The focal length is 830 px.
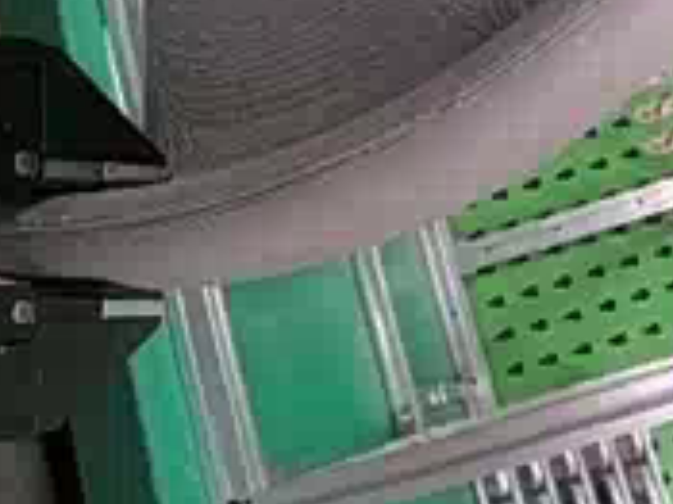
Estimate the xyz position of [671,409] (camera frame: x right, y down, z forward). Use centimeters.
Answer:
(13.6, 6.5, 32.2)

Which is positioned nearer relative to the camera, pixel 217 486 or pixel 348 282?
pixel 217 486

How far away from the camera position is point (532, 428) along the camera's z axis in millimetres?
339

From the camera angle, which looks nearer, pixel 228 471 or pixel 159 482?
pixel 159 482

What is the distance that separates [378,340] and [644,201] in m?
0.538

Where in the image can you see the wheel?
[351,221]

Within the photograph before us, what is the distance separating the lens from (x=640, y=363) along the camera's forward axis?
43.38 inches

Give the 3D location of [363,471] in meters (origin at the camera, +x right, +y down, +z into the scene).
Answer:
(0.013, 0.094, 0.361)

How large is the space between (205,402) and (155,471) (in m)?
0.045

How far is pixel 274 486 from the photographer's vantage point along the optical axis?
0.375m

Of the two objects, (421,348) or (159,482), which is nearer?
(159,482)

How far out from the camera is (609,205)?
43.71 inches

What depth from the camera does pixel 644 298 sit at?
111.3 centimetres

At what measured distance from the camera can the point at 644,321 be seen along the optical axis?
3.635 feet

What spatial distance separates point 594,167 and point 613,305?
20.3cm

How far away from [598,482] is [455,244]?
0.384 meters

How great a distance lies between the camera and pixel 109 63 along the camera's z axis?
0.419m

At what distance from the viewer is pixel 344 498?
1.181 ft
